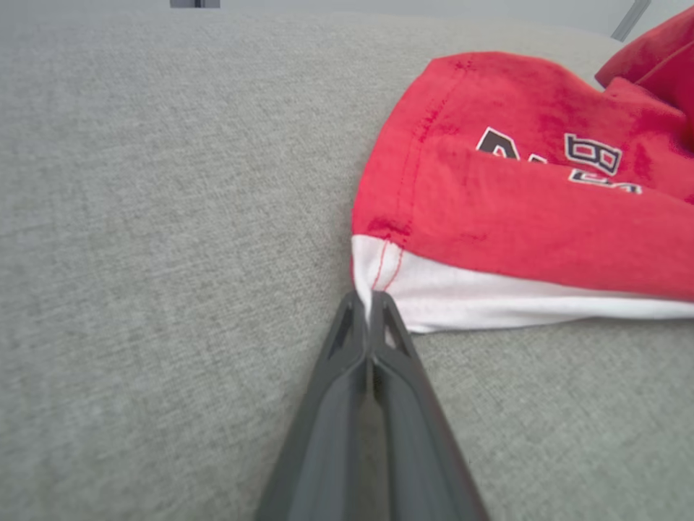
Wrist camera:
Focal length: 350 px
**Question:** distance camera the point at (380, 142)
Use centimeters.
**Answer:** Maybe 13.9 centimeters.

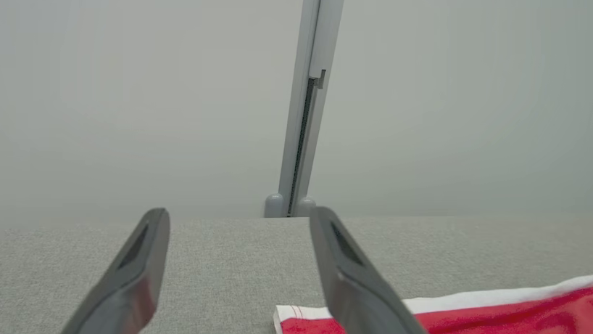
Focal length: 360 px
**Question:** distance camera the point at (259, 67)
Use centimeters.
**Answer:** Maybe 66.2 centimeters.

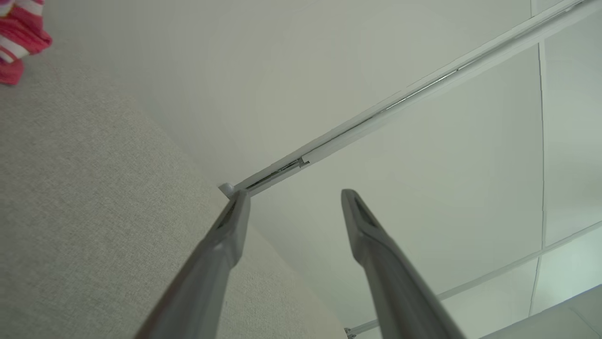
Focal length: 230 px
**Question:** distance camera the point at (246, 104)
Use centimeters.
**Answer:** Maybe 65.8 centimeters.

